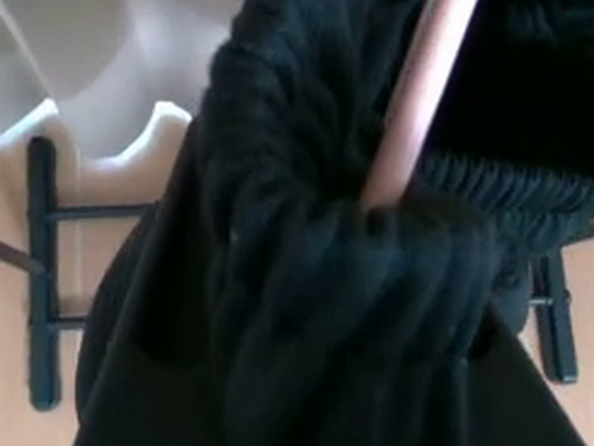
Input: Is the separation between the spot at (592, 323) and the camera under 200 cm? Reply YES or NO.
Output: YES
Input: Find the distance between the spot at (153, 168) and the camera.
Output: 125.1 cm
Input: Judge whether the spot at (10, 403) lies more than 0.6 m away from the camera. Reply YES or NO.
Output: YES
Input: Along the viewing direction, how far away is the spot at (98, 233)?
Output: 122.7 cm
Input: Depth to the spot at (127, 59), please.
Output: 94.6 cm
